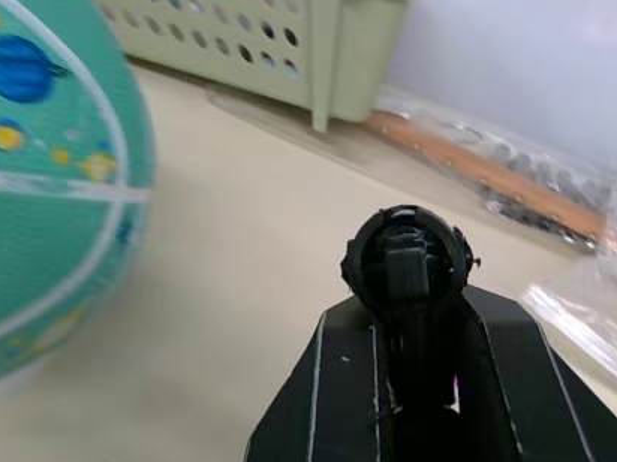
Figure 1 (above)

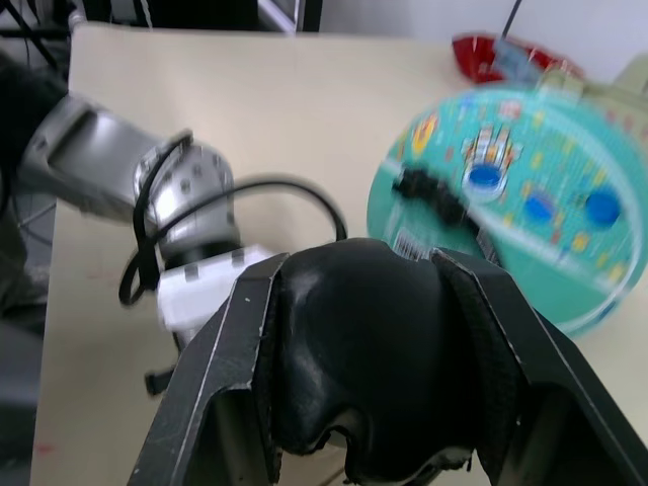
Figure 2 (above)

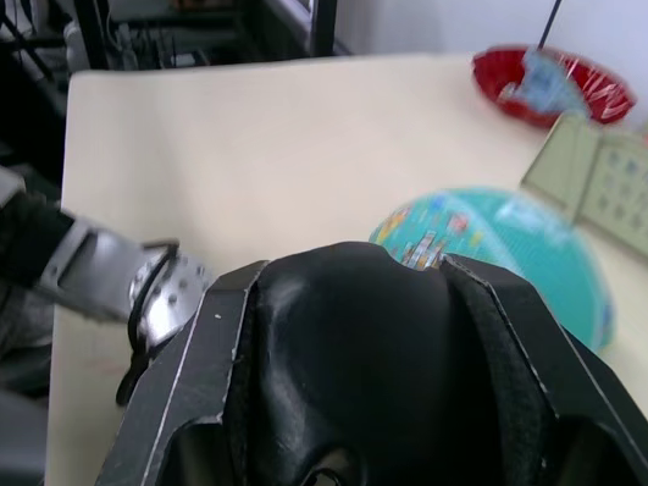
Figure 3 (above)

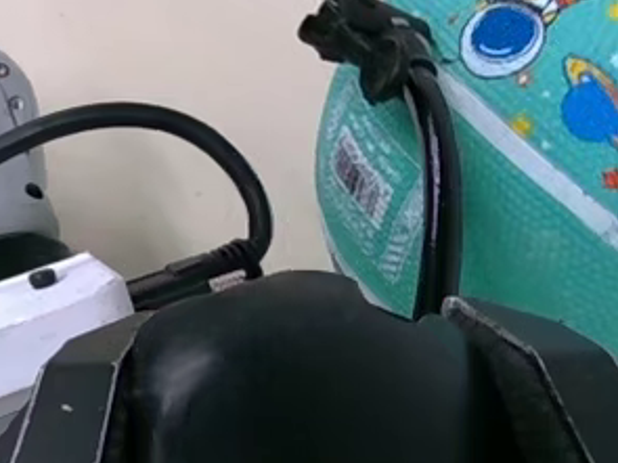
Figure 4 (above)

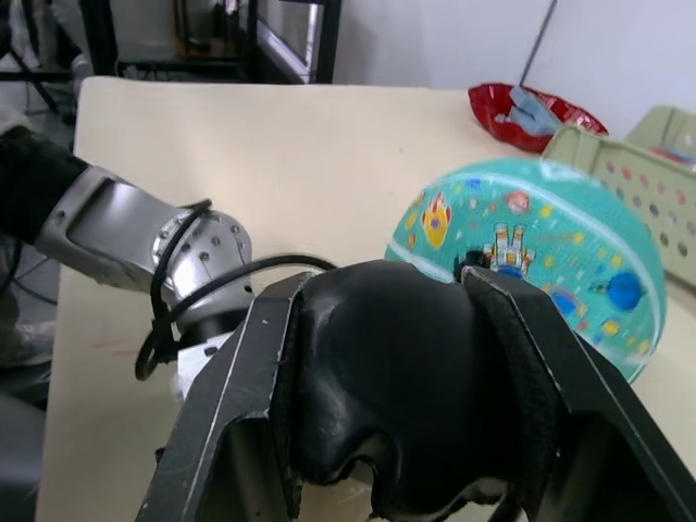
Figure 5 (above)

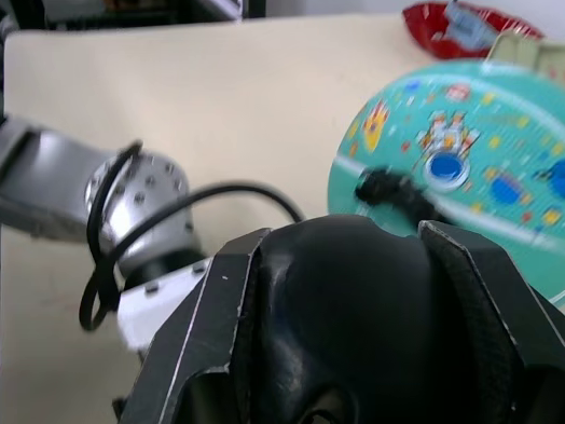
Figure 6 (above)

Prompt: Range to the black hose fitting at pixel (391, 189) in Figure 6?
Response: 193 mm

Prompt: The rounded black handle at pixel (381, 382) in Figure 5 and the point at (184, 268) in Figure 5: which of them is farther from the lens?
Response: the point at (184, 268) in Figure 5

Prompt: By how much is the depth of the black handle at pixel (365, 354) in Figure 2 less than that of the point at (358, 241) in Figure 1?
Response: 20 mm

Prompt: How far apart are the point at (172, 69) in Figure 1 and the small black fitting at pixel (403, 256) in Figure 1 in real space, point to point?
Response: 437 mm

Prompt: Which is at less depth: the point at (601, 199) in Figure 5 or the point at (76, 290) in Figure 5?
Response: the point at (601, 199) in Figure 5

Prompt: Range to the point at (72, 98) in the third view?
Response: 671 mm

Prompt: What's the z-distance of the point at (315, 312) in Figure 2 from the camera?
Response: 70 mm

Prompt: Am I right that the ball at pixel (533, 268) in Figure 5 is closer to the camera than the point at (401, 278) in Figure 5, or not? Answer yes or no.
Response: no

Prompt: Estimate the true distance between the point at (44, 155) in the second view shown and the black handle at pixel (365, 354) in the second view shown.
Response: 233 mm

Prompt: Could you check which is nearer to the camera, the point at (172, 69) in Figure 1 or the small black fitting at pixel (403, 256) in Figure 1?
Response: the small black fitting at pixel (403, 256) in Figure 1

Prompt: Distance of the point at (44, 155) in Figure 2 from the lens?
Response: 218 mm

